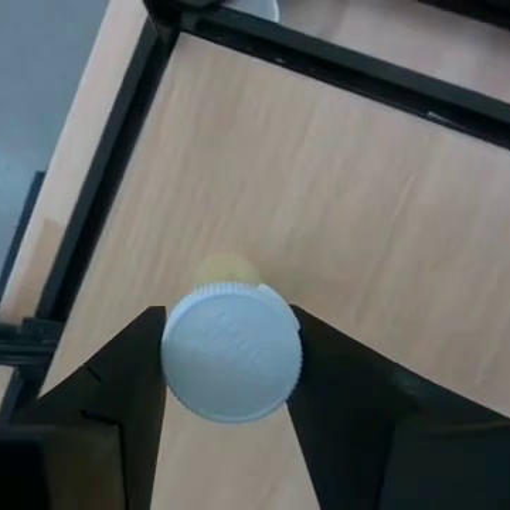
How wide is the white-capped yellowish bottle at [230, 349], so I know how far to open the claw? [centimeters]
2.7 cm
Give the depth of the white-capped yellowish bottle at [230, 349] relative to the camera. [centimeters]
8.6 cm
